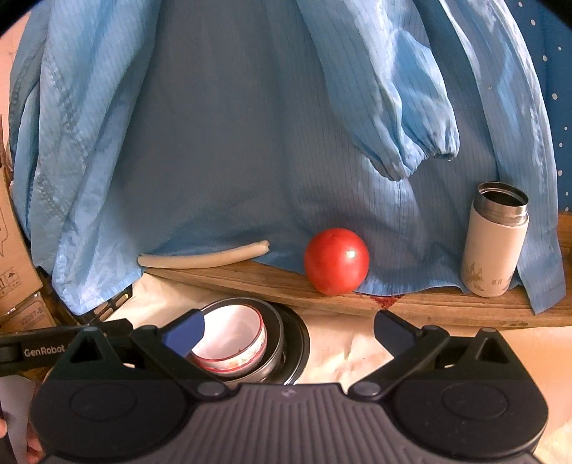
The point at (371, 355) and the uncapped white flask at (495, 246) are 18cm apart.
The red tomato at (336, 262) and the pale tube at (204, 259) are 20cm apart.
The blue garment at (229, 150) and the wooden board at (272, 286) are 17cm apart.
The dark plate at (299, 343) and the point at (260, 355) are 5cm apart.
